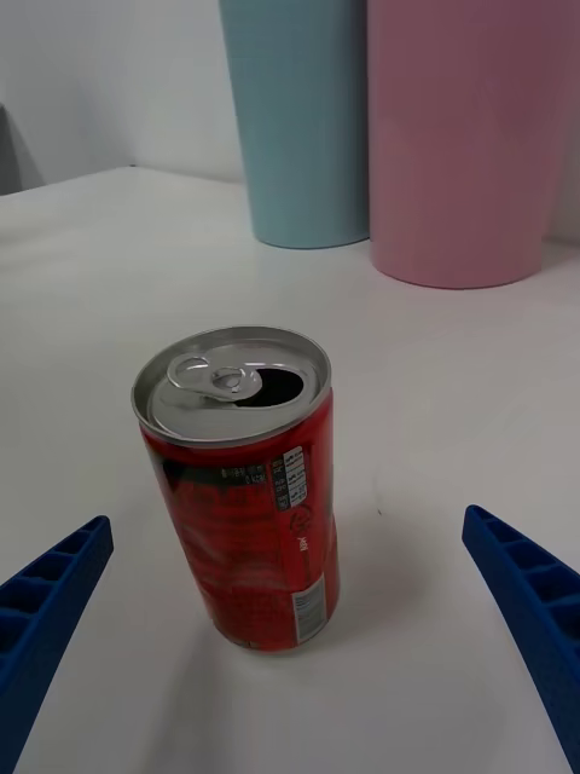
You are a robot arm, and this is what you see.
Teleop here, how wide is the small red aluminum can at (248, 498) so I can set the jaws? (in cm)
Roughly 4.7 cm.
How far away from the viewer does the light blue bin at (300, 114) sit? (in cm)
The depth is 41.1 cm.
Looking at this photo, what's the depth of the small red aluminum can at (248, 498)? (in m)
That's 0.114 m.
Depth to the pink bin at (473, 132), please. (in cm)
About 31.6 cm from the camera.
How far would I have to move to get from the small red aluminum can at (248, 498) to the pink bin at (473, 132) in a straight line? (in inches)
About 12.4 in apart.
